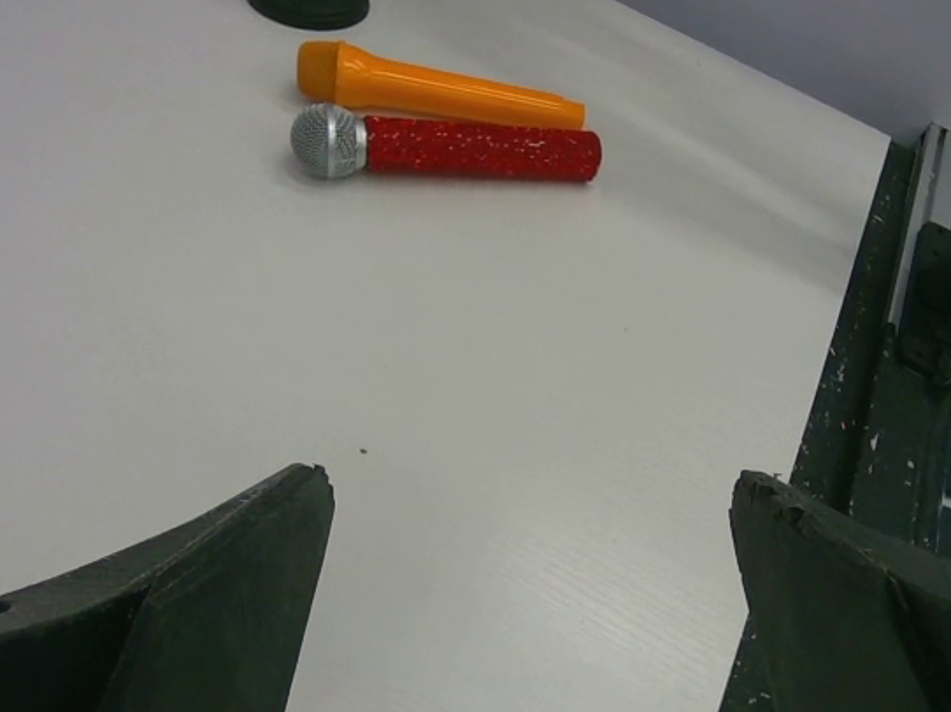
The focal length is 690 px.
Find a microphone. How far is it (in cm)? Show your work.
Pixel: (341, 74)
Opposite edges: (299, 65), (581, 125)
Size in the image = √((581 − 299)² + (125 − 65)²) = 288 px
Physical size ≈ 22.8 cm
Depth = focal length × physical size / size in the image = 690 × 22.8 / 288 = 54.6 cm
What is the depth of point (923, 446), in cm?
48.7
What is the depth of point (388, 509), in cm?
37.2
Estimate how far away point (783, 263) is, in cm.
57.1
